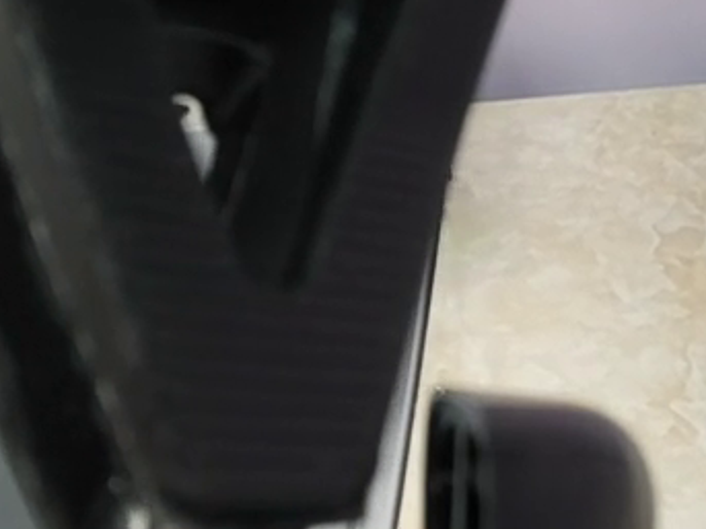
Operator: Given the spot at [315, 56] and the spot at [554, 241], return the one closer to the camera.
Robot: the spot at [315, 56]
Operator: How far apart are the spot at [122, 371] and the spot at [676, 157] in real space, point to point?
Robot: 23.7 in
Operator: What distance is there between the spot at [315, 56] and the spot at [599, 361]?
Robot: 15.6 in
